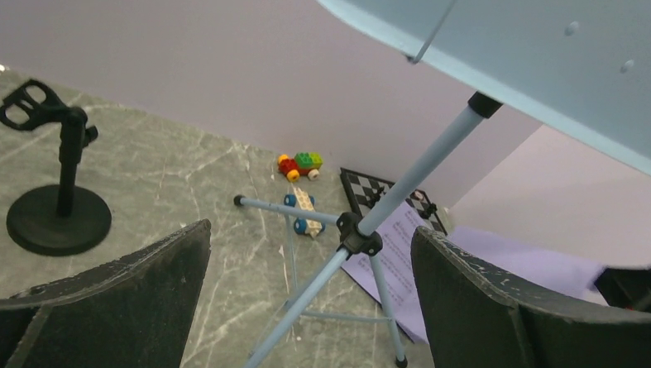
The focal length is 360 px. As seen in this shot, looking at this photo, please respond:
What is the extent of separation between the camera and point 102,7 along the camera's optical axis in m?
0.59

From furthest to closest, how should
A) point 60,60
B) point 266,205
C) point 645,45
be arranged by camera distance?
point 60,60, point 266,205, point 645,45

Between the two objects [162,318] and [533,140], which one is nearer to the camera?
[162,318]

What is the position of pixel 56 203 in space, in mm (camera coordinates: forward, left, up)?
(477, 363, -27)

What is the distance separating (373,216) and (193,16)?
0.49 m

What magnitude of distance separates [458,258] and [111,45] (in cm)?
72.4

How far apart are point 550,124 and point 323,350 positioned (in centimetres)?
46.6

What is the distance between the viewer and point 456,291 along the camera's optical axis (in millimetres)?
97

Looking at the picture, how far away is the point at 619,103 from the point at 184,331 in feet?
1.09

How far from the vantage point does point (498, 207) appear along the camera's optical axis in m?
1.01

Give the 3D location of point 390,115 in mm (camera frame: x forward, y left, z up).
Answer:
(857, -157, 164)

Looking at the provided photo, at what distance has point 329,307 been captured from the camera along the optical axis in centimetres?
62.5

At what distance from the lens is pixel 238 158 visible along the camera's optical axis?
2.546ft

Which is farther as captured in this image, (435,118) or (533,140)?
(533,140)

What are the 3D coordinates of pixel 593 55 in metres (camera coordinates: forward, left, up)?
(0.240, -0.181, 0.087)

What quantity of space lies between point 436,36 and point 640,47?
155 millimetres

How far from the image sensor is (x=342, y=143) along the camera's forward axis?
0.89 metres

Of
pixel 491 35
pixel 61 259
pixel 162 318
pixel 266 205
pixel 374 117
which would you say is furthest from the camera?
pixel 374 117

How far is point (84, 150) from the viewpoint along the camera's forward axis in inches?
22.95

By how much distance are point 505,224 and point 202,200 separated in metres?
0.80

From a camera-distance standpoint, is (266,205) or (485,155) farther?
(485,155)

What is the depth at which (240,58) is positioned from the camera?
690 mm

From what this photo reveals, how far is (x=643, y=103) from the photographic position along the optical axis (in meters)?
0.28
